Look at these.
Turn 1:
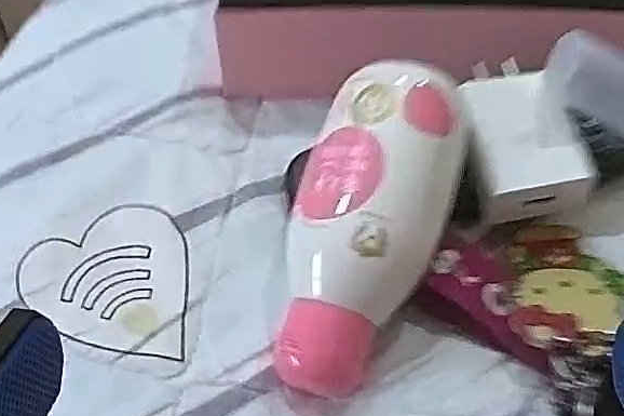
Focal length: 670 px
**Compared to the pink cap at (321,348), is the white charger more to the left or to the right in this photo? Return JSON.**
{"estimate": "right"}

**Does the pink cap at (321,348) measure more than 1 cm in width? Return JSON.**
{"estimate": true}

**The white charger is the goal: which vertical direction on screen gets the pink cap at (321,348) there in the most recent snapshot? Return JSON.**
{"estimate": "up"}

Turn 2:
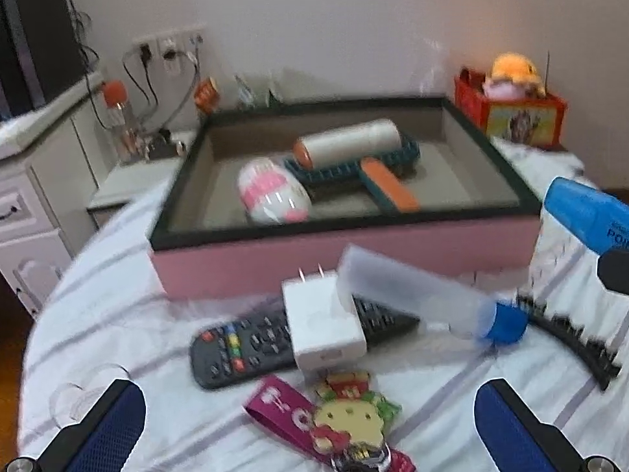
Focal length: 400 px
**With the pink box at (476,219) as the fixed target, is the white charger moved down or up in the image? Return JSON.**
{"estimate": "up"}

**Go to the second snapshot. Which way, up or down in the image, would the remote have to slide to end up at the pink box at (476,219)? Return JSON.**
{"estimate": "up"}

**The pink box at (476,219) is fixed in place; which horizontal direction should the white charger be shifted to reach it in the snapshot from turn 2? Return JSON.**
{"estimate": "right"}

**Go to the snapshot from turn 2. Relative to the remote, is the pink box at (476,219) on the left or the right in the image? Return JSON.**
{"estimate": "right"}

